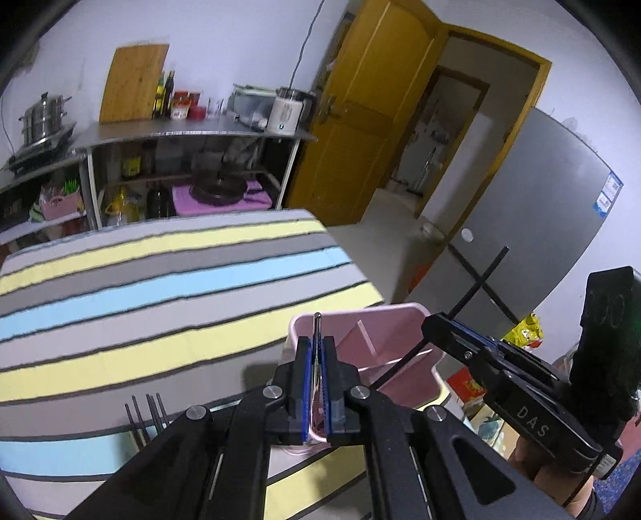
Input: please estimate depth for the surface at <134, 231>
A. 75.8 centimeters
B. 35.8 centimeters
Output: B.
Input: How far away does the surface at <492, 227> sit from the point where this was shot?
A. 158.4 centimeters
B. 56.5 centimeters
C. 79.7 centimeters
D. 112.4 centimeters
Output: C.
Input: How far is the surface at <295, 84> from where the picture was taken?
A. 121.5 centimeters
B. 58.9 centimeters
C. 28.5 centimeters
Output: A.
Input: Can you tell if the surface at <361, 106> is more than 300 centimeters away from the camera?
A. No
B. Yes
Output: A.
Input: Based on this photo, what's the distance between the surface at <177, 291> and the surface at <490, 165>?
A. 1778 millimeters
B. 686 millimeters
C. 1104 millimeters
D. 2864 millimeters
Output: D.
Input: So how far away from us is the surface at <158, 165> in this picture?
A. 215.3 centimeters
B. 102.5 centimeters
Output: B.
